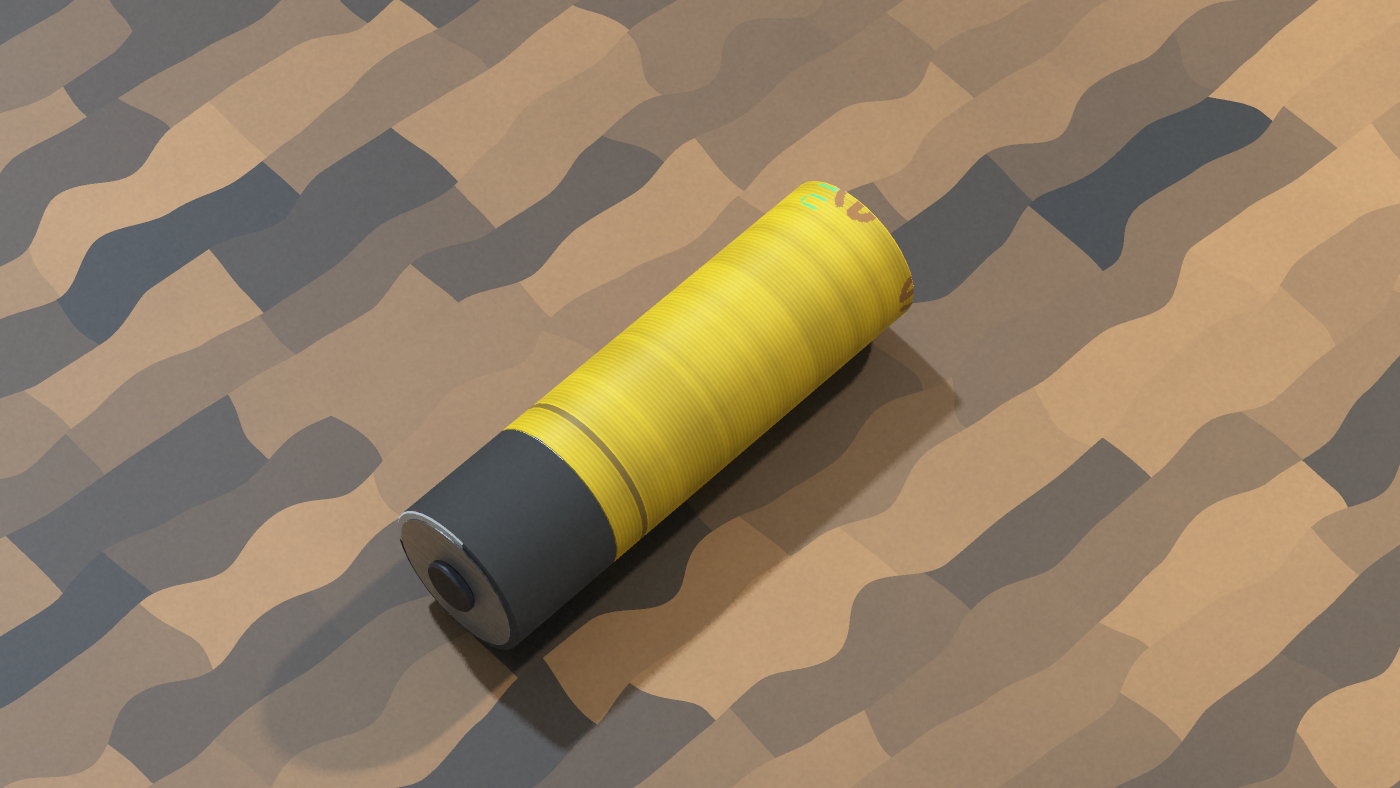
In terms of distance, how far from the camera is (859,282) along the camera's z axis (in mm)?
477

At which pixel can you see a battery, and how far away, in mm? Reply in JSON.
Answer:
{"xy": [655, 414], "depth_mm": 463}

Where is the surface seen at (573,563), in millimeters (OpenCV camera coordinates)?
(-15, 20, 458)

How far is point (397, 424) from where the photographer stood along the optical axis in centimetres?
48.7

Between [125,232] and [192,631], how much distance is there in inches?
2.46

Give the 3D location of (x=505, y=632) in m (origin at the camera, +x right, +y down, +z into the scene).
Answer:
(-0.023, 0.028, 0.459)

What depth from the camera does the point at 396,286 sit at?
0.50 meters

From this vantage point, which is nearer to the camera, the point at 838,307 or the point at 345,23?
the point at 838,307

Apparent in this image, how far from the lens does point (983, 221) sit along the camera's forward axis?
0.51 m

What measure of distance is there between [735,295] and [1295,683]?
83 millimetres

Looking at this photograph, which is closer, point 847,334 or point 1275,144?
point 847,334

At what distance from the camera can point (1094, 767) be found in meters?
0.46

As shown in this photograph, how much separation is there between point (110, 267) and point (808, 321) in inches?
3.72

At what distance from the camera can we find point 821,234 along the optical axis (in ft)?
1.57

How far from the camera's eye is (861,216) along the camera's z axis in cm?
47.9

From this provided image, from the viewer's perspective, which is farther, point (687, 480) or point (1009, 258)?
point (1009, 258)

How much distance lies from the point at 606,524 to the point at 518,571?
0.01 meters

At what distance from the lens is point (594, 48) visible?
1.712 ft
